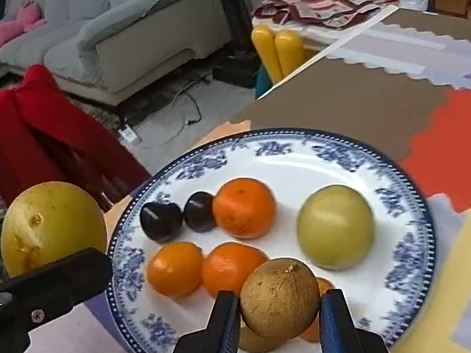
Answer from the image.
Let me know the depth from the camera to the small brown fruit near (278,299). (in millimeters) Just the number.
114
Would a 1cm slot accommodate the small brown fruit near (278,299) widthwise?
no
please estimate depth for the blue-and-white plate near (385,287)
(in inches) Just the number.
8
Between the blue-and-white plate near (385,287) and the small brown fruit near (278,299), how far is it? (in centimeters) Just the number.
12
